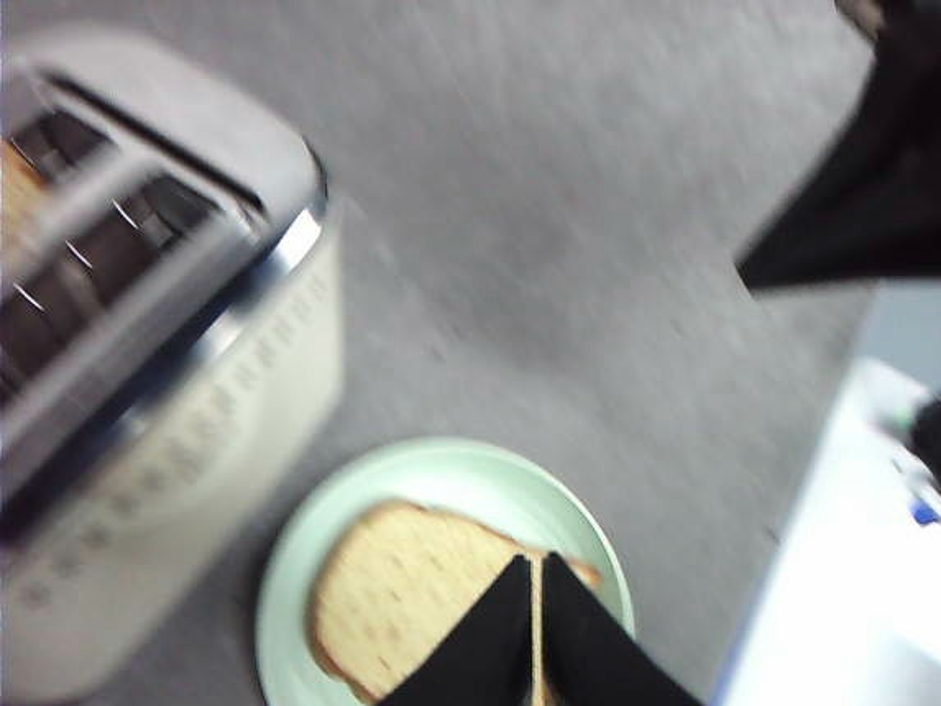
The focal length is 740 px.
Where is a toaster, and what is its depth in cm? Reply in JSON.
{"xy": [173, 324], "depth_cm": 27.6}
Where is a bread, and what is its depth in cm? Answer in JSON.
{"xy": [411, 567], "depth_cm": 43.0}
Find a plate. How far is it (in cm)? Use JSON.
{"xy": [477, 480], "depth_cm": 46.9}
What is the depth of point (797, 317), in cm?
59.9
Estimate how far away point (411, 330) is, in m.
0.513
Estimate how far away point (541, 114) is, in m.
0.641
